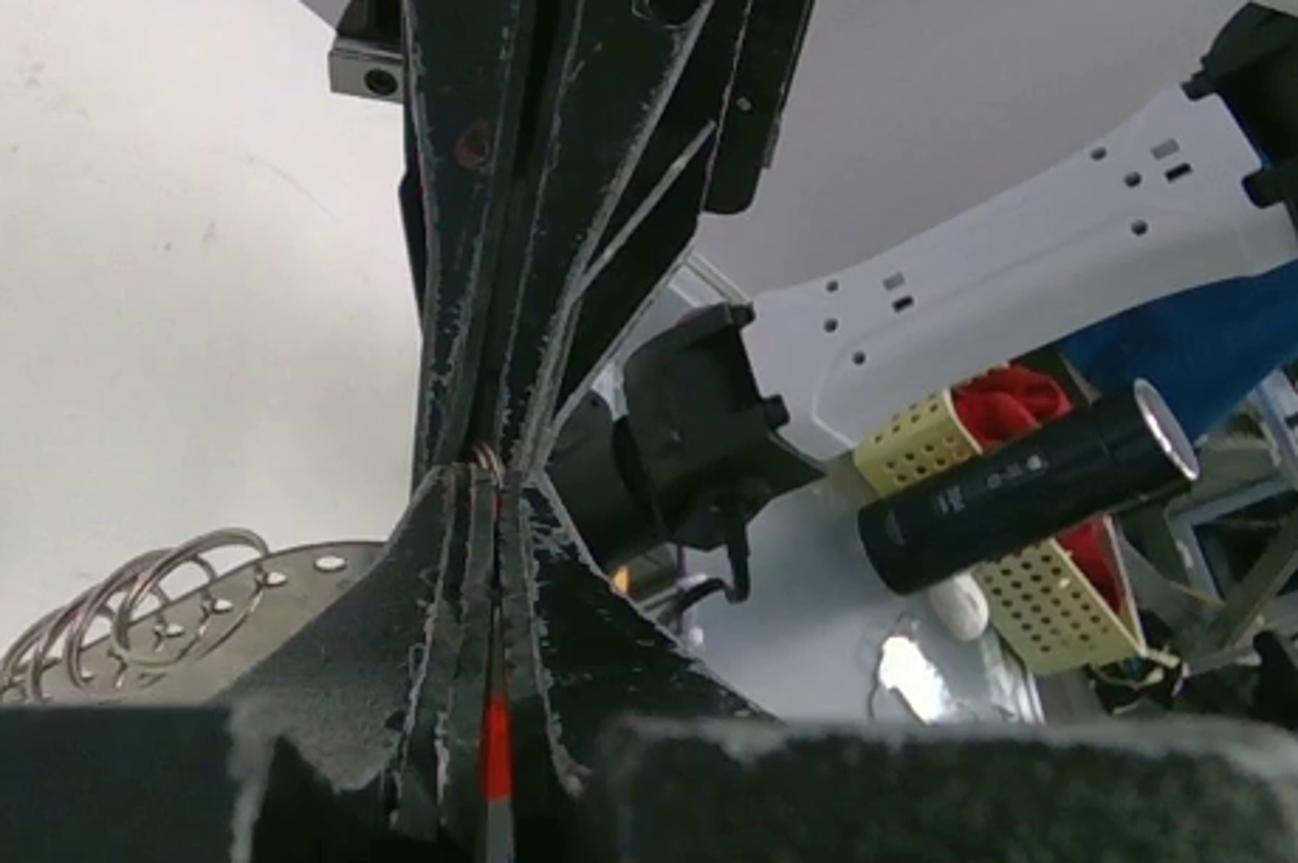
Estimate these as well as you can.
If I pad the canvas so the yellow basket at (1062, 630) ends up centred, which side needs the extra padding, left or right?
right
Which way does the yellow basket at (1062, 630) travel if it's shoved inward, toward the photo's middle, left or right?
left
